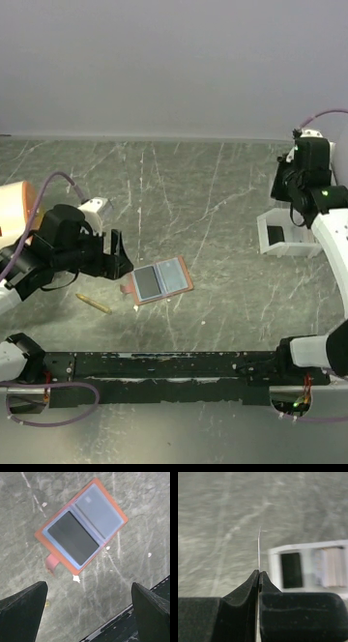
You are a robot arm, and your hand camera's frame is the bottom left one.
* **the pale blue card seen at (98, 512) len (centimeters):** 9
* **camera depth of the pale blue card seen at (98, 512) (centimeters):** 33
